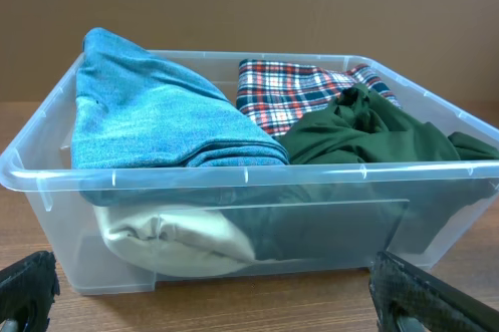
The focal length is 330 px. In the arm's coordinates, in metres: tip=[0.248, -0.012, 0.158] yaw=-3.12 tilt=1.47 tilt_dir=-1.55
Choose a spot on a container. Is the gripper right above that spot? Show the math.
Container: at (244, 176)
Spot straight below the gripper: below the image
Gap right in the image ≈ 0.019 m
Gap up in the image ≈ 0.099 m
Image right, in the arm's axes = (cos(yaw), sin(yaw)) = (cos(-3.12), sin(-3.12)) = (-1.000, -0.022)
Image up, in the arm's axes = (-sin(yaw), cos(yaw)) = (0.022, -1.000)
Move = gap right · image right + gap up · image up = 0.019 · (-1.000, -0.022) + 0.099 · (0.022, -1.000) = (-0.017, -0.099) m
New position = tip + move = (0.248, -0.012) + (-0.017, -0.099) = (0.231, -0.111) m
Length of the move = √((-0.017)² + (-0.099)²) = 0.100 m
Lined up (within 0.02 m)? 0.100 ≥ 0.02, so no
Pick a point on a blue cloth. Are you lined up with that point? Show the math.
Blue cloth: at (156, 116)
Spot straight below the gripper: below the image
Gap right in the image ≈ -0.053 m
Gap up in the image ≈ 0.208 m
Image right, in the arm's axes = (cos(yaw), sin(yaw)) = (cos(-3.12), sin(-3.12)) = (-1.000, -0.022)
Image up, in the arm's axes = (-sin(yaw), cos(yaw)) = (0.022, -1.000)
Move = gap right · image right + gap up · image up = -0.053 · (-1.000, -0.022) + 0.208 · (0.022, -1.000) = (0.058, -0.207) m
New position = tip + move = (0.248, -0.012) + (0.058, -0.207) = (0.306, -0.219) m
Length of the move = √(0.058² + (-0.207)²) = 0.215 m
Lined up (within 0.02 m)? 0.215 ≥ 0.02, so no
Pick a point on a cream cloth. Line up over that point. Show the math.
Cream cloth: at (180, 237)
Spot straight below the gripper: below the image
Gap right in the image ≈ -0.020 m
Gap up in the image ≈ 0.100 m
Image right, in the arm's axes = (cos(yaw), sin(yaw)) = (cos(-3.12), sin(-3.12)) = (-1.000, -0.022)
Image up, in the arm's axes = (-sin(yaw), cos(yaw)) = (0.022, -1.000)
Move = gap right · image right + gap up · image up = -0.020 · (-1.000, -0.022) + 0.100 · (0.022, -1.000) = (0.022, -0.100) m
New position = tip + move = (0.248, -0.012) + (0.022, -0.100) = (0.270, -0.112) m
Length of the move = √(0.022² + (-0.100)²) = 0.102 m
Already lined up (within 0.02 m)? 0.102 ≥ 0.02, so no
